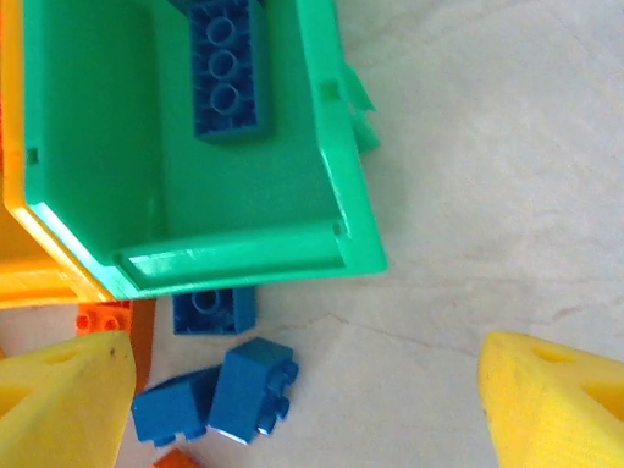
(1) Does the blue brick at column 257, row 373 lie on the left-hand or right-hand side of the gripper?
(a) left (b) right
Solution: a
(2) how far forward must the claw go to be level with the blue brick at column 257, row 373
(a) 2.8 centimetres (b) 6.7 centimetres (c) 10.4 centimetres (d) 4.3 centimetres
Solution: b
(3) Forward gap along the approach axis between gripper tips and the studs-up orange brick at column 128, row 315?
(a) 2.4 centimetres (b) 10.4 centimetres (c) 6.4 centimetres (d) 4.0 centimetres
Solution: b
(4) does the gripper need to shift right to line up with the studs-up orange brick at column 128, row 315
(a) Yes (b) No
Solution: b
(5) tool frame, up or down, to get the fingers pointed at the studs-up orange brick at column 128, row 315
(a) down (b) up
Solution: a
